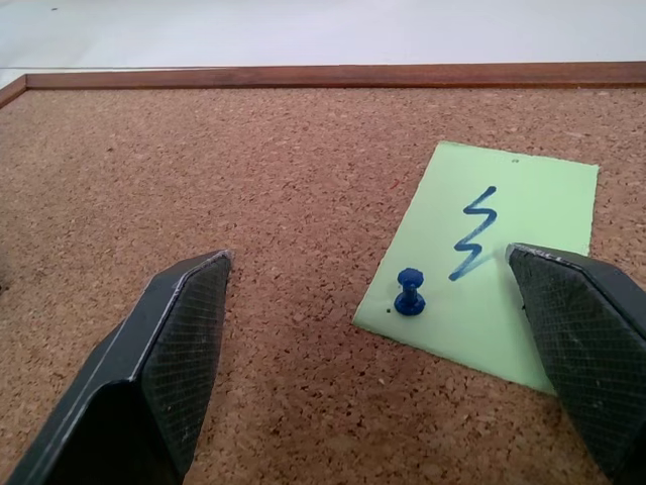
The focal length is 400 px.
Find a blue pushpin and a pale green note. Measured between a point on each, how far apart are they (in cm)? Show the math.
Blue pushpin: at (408, 291), depth ≈ 10.1 cm
Pale green note: at (485, 274), depth ≈ 10.9 cm
Gap across the image ≈ 2.3 cm
Depth gap = 10.9 − 10.1 = 0.8 cm
Distance = √(gap across the image² + depth gap²) = √(2.3² + 0.8²) = 2.4 cm
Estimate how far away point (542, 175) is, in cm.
13.1
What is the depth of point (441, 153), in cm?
14.7
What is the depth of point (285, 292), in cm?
11.7
